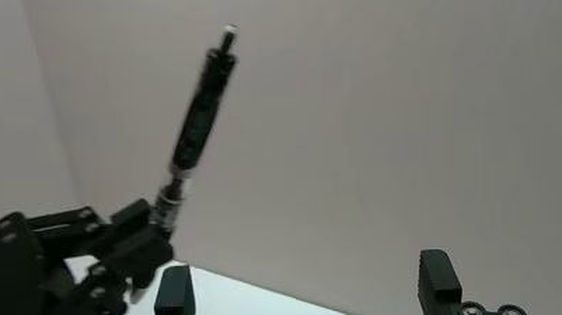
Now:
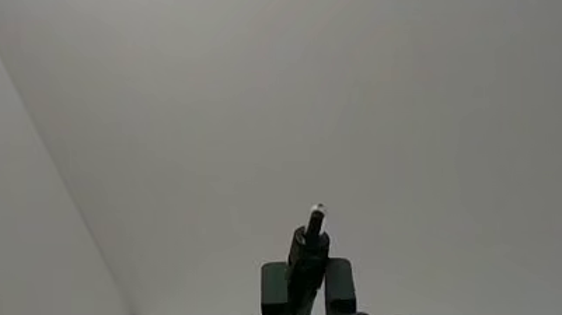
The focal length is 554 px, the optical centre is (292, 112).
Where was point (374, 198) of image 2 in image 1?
[325, 138]
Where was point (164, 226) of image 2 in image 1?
[129, 138]
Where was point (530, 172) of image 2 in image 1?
[465, 134]
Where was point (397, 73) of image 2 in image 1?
[367, 21]
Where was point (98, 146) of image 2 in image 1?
[83, 50]
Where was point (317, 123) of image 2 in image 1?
[287, 58]
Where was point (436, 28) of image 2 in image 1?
out of view
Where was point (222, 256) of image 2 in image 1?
hidden
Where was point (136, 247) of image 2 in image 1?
[100, 156]
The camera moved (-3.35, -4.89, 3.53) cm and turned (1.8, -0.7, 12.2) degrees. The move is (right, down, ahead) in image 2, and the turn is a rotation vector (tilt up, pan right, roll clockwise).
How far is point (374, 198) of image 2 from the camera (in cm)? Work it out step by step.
Match in image 1: (325, 138)
Lens distortion: small
Corrected for the turn = (325, 138) rotated by (-1.8, 0.7, -12.2) degrees = (338, 147)
Disparity in y = 147 − 198 = -51 px
Pixels from centre = 147 − 112 = 35 px
Depth = (focal length × move down − pixels from centre × move ahead) / disparity = (554 × (-4.89) − 35 × 3.53) / (-51) = (-2709.06 − 123.55) / (-51) = -2832.61 / (-51) = 55.5 cm
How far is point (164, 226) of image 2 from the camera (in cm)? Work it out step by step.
Match in image 1: (129, 138)
Lens distortion: small
Corrected for the turn = (129, 138) rotated by (-1.8, 0.7, -12.2) degrees = (147, 188)
Disparity in y = 188 − 226 = -38 px
Pixels from centre = 188 − 112 = 76 px
Depth = (focal length × move down − pixels from centre × move ahead) / disparity = (554 × (-4.89) − 76 × 3.53) / (-38) = (-2709.06 − 268.28) / (-38) = -2977.34 / (-38) = 78.4 cm
